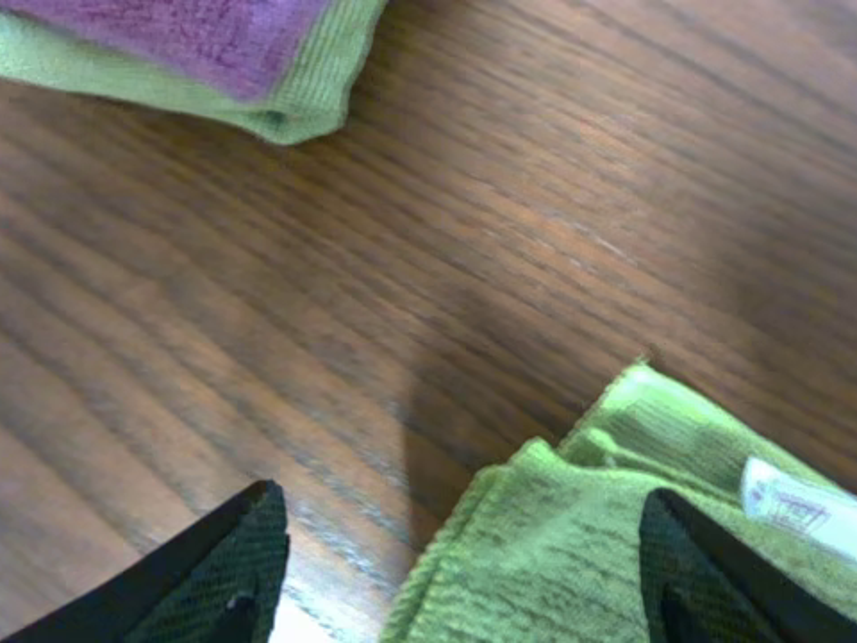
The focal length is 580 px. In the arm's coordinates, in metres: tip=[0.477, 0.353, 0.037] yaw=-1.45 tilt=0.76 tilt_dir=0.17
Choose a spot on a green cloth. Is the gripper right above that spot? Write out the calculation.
Green cloth: pixel (524, 577)
Where the gripper would land: (467, 528)
Gap right in the picture ≈ 0.012 m
Gap up in the picture ≈ -0.010 m
Picture right, in the arm's axes = (cos(yaw), sin(yaw)) = (cos(-1.45), sin(-1.45)) = (0.121, -0.993)
Picture up, in the arm's axes = (-sin(yaw), cos(yaw)) = (0.993, 0.121)
Move = gap right * picture right + gap up * picture up = 0.012 * (0.121, -0.993) + (-0.010) * (0.993, 0.121) = (-0.008, -0.013) m
Goal = tip + move = (0.477, 0.353) + (-0.008, -0.013) = (0.469, 0.340) m
Length of the move = sqrt((-0.008)^2 + (-0.013)^2) = 0.015 m
Lined up (within 0.02 m)? 0.015 < 0.02, so yes
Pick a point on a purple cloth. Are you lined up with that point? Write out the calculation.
Purple cloth: pixel (225, 41)
Where the gripper would land: (467, 528)
Gap right in the picture ≈ -0.048 m
Gap up in the picture ≈ 0.094 m
Picture right, in the arm's axes = (cos(yaw), sin(yaw)) = (cos(-1.45), sin(-1.45)) = (0.121, -0.993)
Picture up, in the arm's axes = (-sin(yaw), cos(yaw)) = (0.993, 0.121)
Move = gap right * picture right + gap up * picture up = -0.048 * (0.121, -0.993) + 0.094 * (0.993, 0.121) = (0.088, 0.059) m
Goal = tip + move = (0.477, 0.353) + (0.088, 0.059) = (0.565, 0.412) m
Length of the move = sqrt(0.088^2 + 0.059^2) = 0.106 m
Lined up (within 0.02 m)? 0.106 >= 0.02, so no
